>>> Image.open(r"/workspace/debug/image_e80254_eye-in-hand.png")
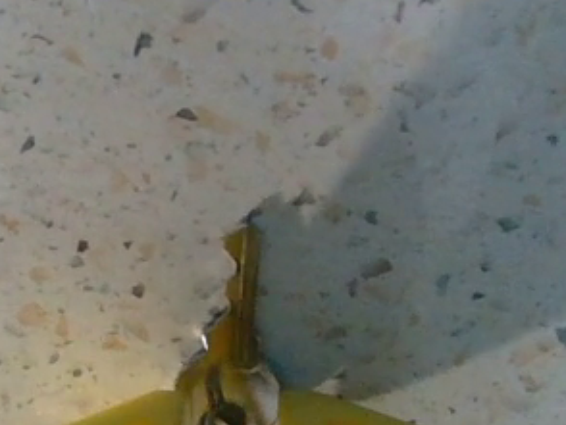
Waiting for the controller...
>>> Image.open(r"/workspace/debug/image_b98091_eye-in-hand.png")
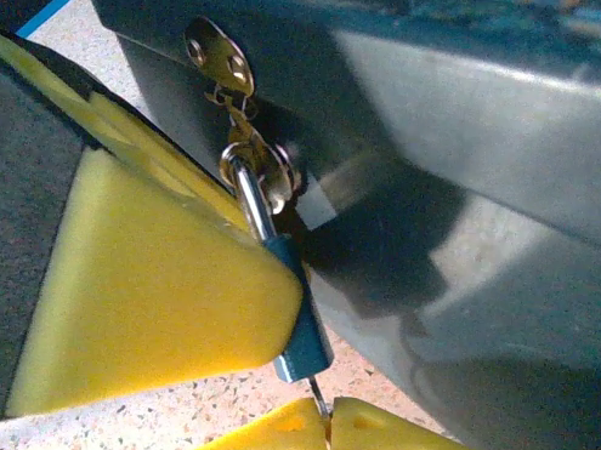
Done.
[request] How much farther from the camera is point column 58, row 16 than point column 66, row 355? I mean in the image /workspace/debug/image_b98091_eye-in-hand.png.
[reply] approx. 0.443 meters
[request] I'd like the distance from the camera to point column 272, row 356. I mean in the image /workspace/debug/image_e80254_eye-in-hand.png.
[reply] approx. 0.094 meters
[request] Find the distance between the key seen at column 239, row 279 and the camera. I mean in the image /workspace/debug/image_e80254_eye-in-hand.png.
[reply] approx. 0.089 meters
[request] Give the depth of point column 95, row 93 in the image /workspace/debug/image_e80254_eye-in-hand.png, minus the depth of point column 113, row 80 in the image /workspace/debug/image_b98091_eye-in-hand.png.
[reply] -0.283 meters
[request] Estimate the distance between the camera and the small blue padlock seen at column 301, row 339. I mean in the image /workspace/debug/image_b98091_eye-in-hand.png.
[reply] approx. 0.078 meters
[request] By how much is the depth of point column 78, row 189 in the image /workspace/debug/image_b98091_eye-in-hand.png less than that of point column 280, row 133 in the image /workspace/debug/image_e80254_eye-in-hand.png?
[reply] 0.027 meters
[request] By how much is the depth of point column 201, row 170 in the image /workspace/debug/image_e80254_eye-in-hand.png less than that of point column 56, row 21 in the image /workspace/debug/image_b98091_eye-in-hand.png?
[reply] 0.408 meters
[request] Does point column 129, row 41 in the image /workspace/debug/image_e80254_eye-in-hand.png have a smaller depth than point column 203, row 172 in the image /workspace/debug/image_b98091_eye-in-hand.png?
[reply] yes
